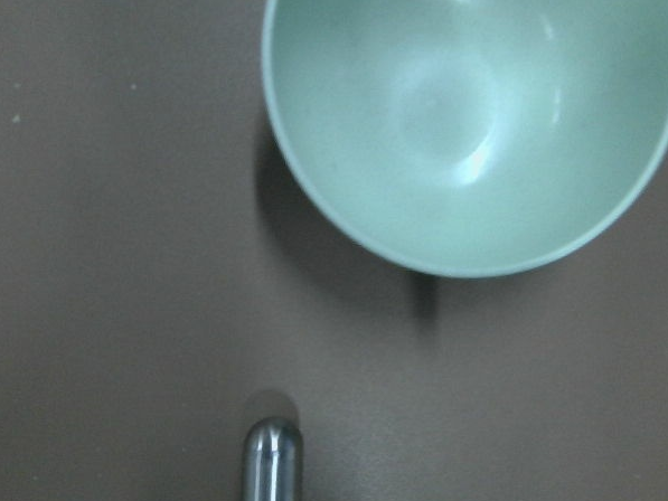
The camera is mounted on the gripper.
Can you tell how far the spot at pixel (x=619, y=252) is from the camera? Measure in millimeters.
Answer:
The spot at pixel (x=619, y=252) is at a depth of 226 mm.
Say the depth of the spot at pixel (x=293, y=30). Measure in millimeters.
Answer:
The distance between the camera and the spot at pixel (x=293, y=30) comes out to 167 mm.
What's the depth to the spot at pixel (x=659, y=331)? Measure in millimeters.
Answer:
By my estimate, the spot at pixel (x=659, y=331) is 230 mm from the camera.
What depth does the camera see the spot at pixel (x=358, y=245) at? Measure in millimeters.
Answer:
The spot at pixel (x=358, y=245) has a depth from the camera of 217 mm.
